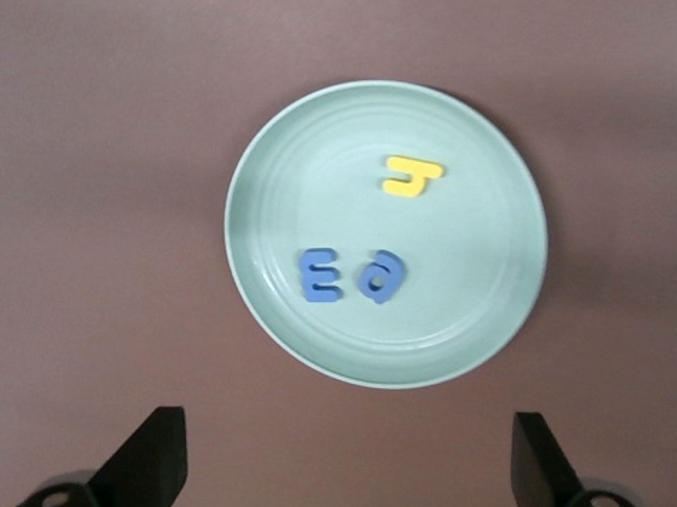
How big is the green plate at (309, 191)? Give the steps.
Actual size ~ 19.8 cm
Opposite edges: (225, 234), (546, 234)
Size in pixels = 546 - 225 = 321 px
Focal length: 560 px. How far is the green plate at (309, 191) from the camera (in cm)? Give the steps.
Depth = focal length * actual size / size in pixels = 560 * 19.8 / 321 = 34.5 cm
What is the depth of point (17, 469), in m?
0.488
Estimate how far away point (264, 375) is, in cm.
41.6
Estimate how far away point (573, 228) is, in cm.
34.5
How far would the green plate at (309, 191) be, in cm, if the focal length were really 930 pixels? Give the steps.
Depth = focal length * actual size / size in pixels = 930 * 19.8 / 321 = 57.4 cm
